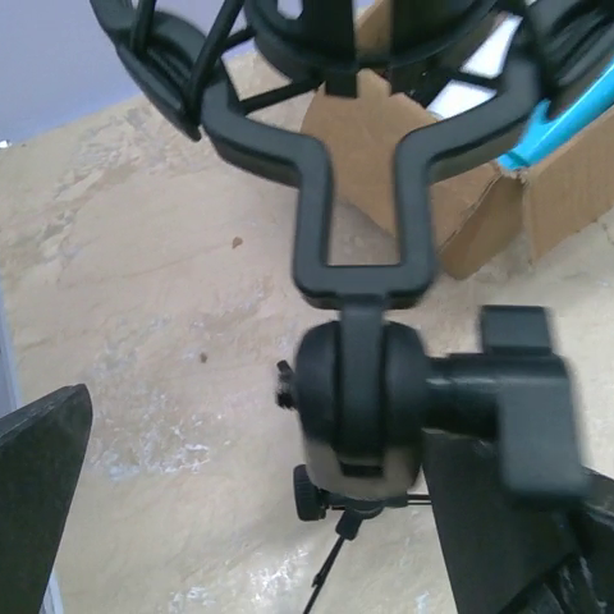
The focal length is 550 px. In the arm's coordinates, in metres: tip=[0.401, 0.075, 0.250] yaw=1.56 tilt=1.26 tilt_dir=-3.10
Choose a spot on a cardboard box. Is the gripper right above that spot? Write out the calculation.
Cardboard box: pixel (549, 198)
Where the gripper would land: (325, 490)
Error right in the picture ~ 0.133 m
Error up in the picture ~ 0.134 m
Picture right, in the arm's axes = (cos(yaw), sin(yaw)) = (cos(1.56), sin(1.56)) = (0.011, 1.000)
Picture up, in the arm's axes = (-sin(yaw), cos(yaw)) = (-1.000, 0.011)
Move = error right * picture right + error up * picture up = 0.133 * (0.011, 1.000) + 0.134 * (-1.000, 0.011) = (-0.133, 0.134) m
New position = tip + move = (0.401, 0.075) + (-0.133, 0.134) = (0.268, 0.209) m
Distance to move = sqrt((-0.133)**2 + 0.134**2) = 0.189 m
Lined up (within 0.02 m)? 0.189 >= 0.02, so no
